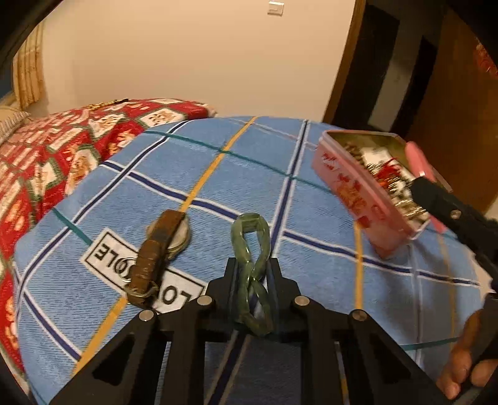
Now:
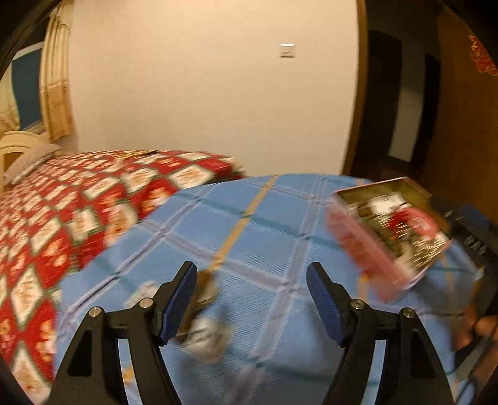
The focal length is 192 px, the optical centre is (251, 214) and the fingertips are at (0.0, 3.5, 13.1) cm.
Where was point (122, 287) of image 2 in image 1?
[76, 239]
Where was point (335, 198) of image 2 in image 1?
[327, 138]
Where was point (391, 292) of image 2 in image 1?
[392, 243]
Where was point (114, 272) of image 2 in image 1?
[69, 222]
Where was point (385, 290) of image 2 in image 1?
[385, 241]
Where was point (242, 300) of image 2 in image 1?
[220, 247]
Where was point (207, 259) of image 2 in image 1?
[176, 199]
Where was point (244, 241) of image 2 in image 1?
[221, 178]
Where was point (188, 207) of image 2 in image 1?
[155, 144]
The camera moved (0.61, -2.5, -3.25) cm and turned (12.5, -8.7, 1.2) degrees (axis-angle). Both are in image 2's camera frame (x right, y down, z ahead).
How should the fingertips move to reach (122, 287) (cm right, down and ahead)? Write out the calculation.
Same point in image 1: (76, 239)
Lens distortion: too large to triangulate
Depth by eye ≈ 14.7 cm
Right of the camera ≈ -12.6 cm
Down from the camera ≈ 7.1 cm
From the fingertips = (right, down, depth) − fingertips = (-12.6, 7.1, 14.7) − (0.0, 3.5, 13.1) = (-12.6, 3.6, 1.6) cm
Is that point where the fingertips would close? no
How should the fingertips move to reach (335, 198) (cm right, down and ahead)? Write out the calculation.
Same point in image 1: (327, 138)
Lens distortion: too large to triangulate
Depth by eye ≈ 21.2 cm
Right of the camera ≈ 10.0 cm
Down from the camera ≈ -1.9 cm
From the fingertips = (right, down, depth) − fingertips = (10.0, -1.9, 21.2) − (0.0, 3.5, 13.1) = (10.0, -5.4, 8.1) cm
Is that point where the fingertips would close? no
